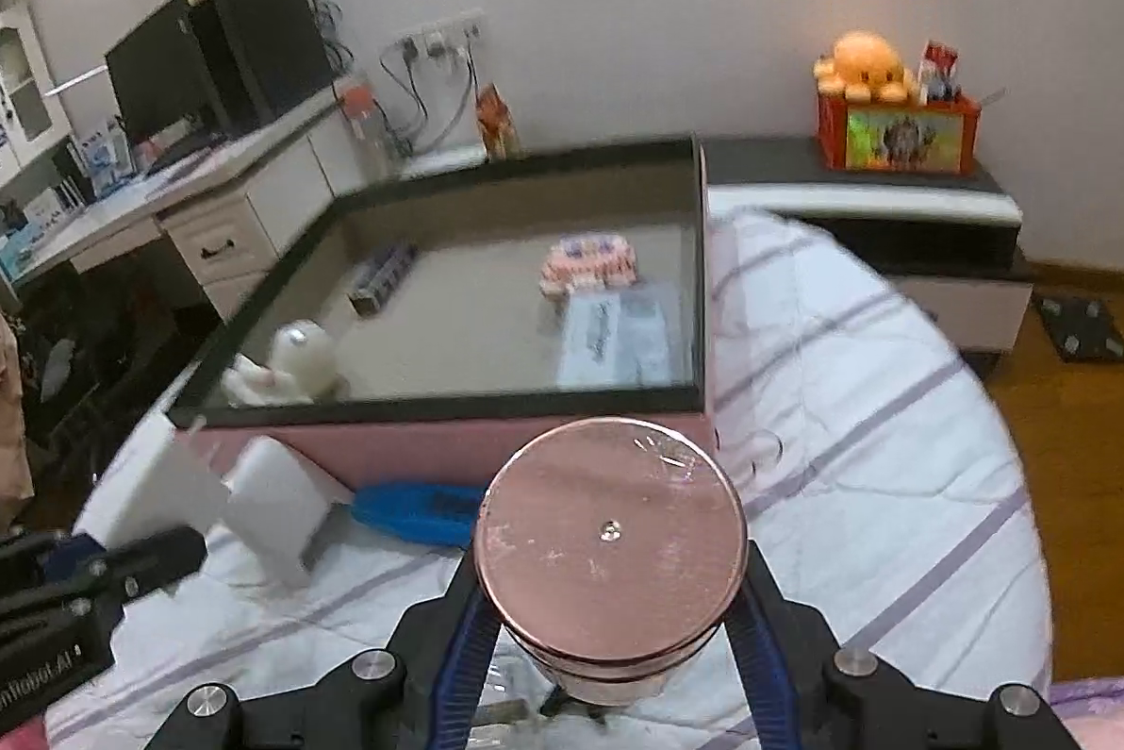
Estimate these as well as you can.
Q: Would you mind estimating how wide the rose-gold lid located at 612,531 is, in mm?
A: It's about 46 millimeters across.
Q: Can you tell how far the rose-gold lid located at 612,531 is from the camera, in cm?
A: The camera is 9.6 centimeters from the rose-gold lid located at 612,531.
